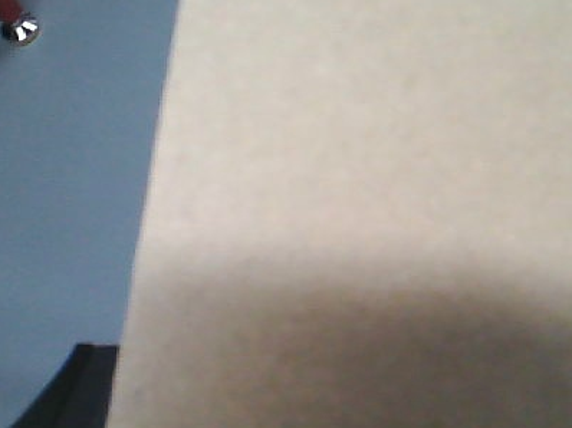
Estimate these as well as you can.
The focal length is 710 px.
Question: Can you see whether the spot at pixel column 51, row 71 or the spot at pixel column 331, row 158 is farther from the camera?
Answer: The spot at pixel column 51, row 71, I'd say.

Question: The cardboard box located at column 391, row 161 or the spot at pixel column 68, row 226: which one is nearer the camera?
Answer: Should be the cardboard box located at column 391, row 161.

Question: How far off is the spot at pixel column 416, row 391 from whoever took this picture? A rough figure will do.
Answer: Somewhere near 3 inches.

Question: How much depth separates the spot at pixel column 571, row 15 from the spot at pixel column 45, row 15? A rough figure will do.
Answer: Roughly 44 inches.

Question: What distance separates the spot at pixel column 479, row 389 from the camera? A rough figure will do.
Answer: The depth is 3 inches.

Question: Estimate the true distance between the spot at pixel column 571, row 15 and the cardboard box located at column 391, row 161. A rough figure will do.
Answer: About 1 inch, straight-line.

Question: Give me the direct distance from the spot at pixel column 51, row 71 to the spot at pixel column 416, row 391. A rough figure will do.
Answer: About 46 inches, straight-line.

